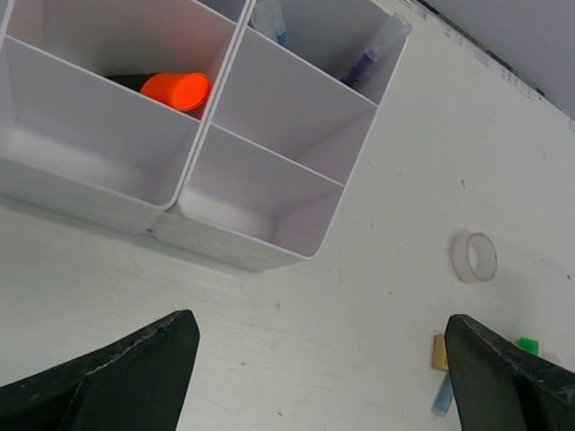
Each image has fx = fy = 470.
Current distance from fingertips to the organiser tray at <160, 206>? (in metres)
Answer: 0.145 m
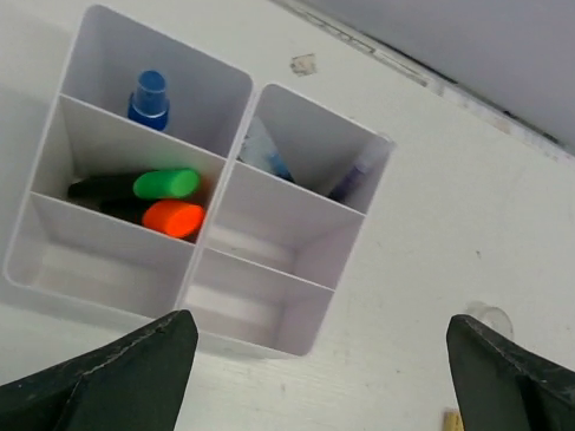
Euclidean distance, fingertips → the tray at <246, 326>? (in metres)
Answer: 0.236 m
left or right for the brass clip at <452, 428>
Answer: right
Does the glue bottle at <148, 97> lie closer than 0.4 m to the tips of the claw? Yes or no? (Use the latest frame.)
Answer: yes
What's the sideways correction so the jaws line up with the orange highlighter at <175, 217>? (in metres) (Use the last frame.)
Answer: left 0.090 m
